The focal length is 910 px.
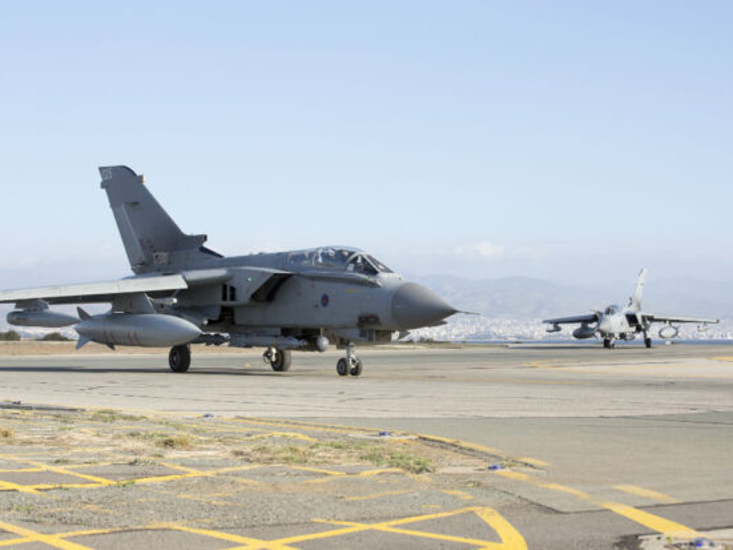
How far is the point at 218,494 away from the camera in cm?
649

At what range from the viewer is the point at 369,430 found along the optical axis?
10572 mm

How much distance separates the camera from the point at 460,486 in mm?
6925

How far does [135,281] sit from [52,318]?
3400 mm

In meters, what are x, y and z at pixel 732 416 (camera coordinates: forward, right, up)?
(12.95, 5.19, -2.00)

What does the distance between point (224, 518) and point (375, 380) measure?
1621 cm

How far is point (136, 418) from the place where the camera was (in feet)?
38.2

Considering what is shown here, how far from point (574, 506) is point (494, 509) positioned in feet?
1.89

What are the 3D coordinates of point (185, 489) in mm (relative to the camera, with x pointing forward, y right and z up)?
(6677, -1336, -1582)

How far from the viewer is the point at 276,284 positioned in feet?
83.6

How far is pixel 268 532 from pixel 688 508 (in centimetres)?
290

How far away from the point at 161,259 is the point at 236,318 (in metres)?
4.82

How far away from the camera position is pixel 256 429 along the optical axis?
1061cm

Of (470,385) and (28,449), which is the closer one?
(28,449)

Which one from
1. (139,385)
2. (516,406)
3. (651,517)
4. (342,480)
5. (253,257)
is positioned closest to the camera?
(651,517)

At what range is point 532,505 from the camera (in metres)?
6.27

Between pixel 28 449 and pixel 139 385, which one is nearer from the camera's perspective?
pixel 28 449

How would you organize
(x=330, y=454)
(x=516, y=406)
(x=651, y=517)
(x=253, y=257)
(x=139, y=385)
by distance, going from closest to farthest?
1. (x=651, y=517)
2. (x=330, y=454)
3. (x=516, y=406)
4. (x=139, y=385)
5. (x=253, y=257)

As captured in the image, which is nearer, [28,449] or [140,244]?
[28,449]

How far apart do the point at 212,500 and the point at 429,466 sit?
2.22m

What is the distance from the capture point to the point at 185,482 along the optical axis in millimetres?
6946

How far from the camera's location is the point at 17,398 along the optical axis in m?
15.4

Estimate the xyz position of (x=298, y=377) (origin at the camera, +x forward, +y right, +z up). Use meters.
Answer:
(23.09, -1.73, -2.61)
